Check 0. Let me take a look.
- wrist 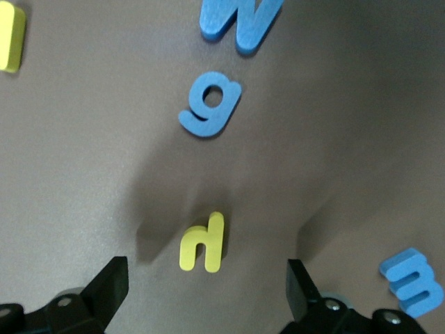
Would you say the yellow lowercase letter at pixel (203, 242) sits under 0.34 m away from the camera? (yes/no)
Yes
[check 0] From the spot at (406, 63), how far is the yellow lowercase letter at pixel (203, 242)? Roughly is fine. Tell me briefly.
Roughly 0.14 m in a straight line.
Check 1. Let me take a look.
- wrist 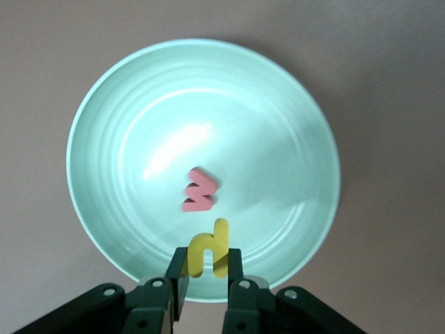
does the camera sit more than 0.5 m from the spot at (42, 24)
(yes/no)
No
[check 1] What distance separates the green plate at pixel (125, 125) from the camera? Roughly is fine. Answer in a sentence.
It's roughly 0.21 m from the lens.
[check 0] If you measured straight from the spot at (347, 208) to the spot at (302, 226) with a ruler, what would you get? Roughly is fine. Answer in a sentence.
I'd say 0.03 m.
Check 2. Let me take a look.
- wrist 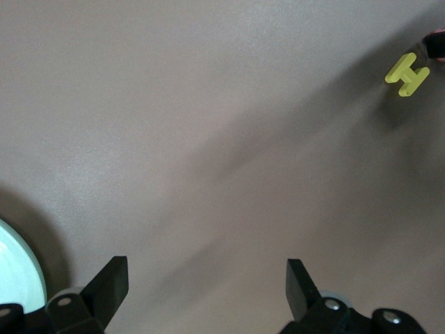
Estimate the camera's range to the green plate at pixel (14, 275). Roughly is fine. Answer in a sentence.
It's 0.25 m away.
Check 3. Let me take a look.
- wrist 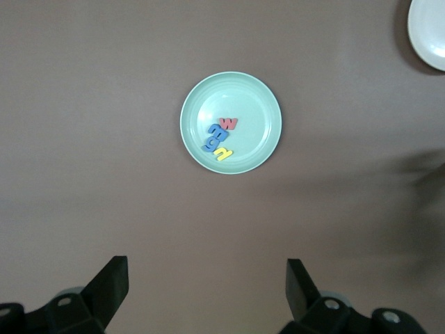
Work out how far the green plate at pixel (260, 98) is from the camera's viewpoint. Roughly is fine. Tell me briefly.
Looks like 0.53 m.
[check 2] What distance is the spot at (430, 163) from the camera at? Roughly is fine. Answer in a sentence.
The spot at (430, 163) sits about 0.28 m away.
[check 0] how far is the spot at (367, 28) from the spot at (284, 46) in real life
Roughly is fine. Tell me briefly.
Estimated: 0.04 m.
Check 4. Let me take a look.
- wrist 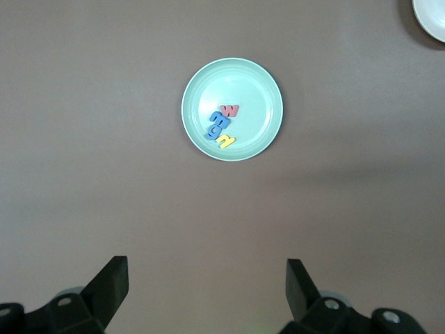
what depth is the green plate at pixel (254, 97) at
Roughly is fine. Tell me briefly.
Somewhere near 0.54 m.
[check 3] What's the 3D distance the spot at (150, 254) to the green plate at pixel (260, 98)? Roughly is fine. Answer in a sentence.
I'd say 0.41 m.
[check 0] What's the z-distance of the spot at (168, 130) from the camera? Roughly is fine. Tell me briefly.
About 0.14 m.
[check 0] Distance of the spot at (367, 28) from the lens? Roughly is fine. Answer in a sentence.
It's 0.13 m away.
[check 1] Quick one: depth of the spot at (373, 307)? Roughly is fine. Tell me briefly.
0.24 m from the camera.
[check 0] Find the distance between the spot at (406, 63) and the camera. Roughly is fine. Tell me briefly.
Maybe 0.14 m.
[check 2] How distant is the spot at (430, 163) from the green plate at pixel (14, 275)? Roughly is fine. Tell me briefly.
About 0.43 m.
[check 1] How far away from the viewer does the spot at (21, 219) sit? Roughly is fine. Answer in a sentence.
It's roughly 0.25 m from the lens.
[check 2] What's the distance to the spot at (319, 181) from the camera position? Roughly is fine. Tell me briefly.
Close to 0.27 m.
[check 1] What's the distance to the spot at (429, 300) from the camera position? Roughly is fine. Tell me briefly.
Depth: 0.23 m.
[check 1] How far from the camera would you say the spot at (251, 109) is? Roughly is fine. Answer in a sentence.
The camera is 0.19 m from the spot at (251, 109).
